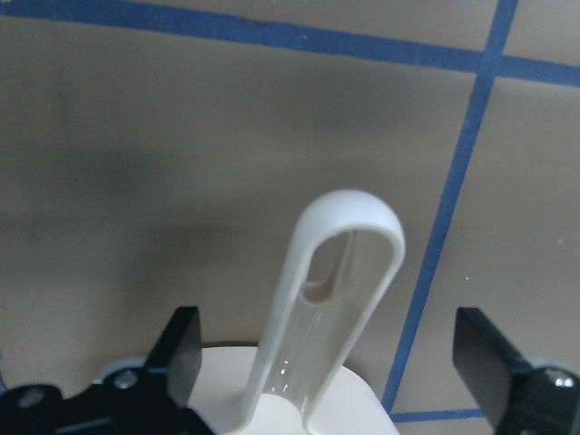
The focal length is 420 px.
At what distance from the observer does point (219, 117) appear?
0.189 metres

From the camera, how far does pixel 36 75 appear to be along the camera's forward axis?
17.1 cm

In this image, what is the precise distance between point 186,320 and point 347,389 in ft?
0.521

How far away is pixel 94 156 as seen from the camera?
187 millimetres

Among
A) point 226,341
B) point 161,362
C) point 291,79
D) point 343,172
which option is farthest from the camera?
point 226,341

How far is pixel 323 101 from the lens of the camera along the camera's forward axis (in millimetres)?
194

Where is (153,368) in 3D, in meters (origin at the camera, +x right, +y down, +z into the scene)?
(-0.034, 0.037, 0.102)

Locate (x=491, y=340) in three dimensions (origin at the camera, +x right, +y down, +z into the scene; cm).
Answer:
(5.5, 3.4, 11.6)

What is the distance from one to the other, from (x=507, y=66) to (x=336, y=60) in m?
0.086

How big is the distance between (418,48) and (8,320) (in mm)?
240

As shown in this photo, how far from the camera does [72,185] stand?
0.190 meters

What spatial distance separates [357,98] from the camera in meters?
0.196

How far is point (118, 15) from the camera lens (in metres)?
0.168

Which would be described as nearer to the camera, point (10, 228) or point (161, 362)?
point (161, 362)

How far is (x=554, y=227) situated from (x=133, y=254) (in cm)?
23.4

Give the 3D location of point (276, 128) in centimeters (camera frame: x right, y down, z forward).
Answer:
(-0.8, -4.1, 19.5)

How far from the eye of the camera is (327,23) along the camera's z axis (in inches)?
7.14

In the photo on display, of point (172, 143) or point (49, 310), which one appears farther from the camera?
point (49, 310)

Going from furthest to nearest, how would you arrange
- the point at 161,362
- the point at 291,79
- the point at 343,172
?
the point at 343,172 → the point at 291,79 → the point at 161,362

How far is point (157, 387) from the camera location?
0.095 metres

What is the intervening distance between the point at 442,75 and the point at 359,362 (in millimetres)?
171

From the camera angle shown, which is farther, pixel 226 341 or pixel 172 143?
pixel 226 341

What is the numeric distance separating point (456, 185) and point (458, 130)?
0.096ft
